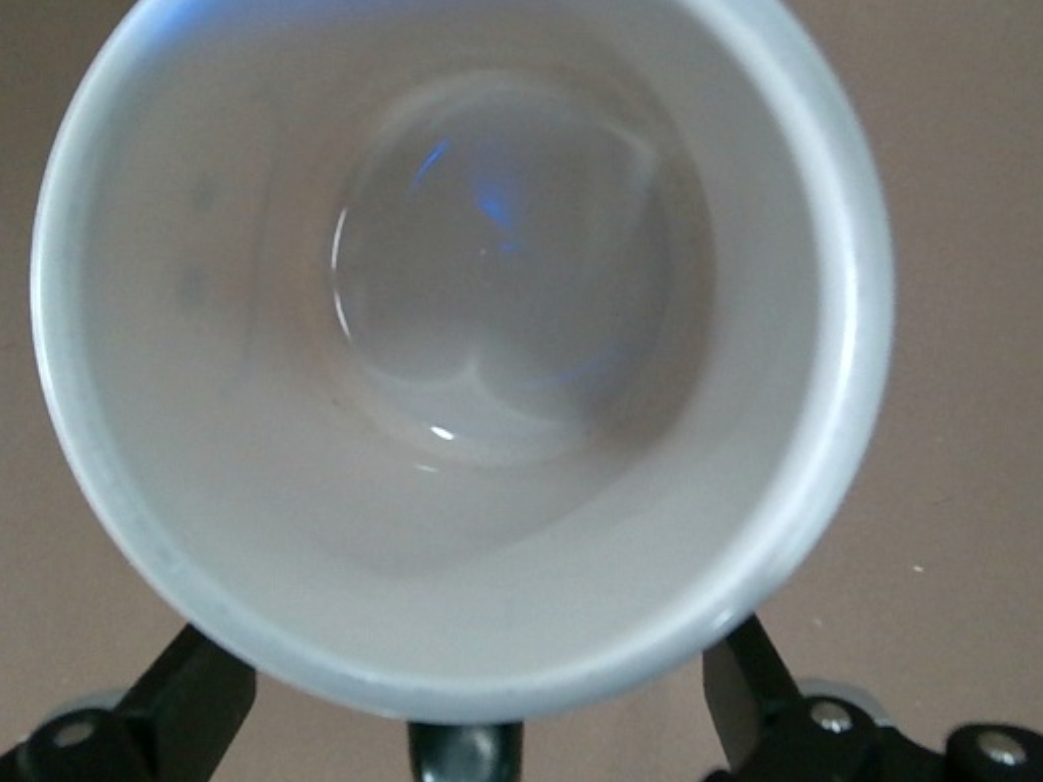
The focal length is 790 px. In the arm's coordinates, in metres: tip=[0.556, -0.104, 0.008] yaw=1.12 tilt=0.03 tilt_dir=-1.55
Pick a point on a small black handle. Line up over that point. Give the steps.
Small black handle: pixel (466, 756)
Spot straight below the gripper: (479, 604)
Offset right in the image: about 0.002 m
Offset up in the image: about 0.002 m
Image right, in the arm's axes = (cos(yaw), sin(yaw)) = (cos(1.12), sin(1.12)) = (0.436, 0.900)
Image up, in the arm's axes = (-sin(yaw), cos(yaw)) = (-0.900, 0.436)
Move = offset right * image right + offset up * image up = 0.002 * (0.436, 0.900) + 0.002 * (-0.900, 0.436) = (-0.001, 0.003) m
Target = tip + move = (0.556, -0.104) + (-0.001, 0.003) = (0.555, -0.101) m
Distance to move = sqrt((-0.001)^2 + 0.003^2) = 0.003 m
Already lined up (within 0.02 m)? 0.003 < 0.02, so yes
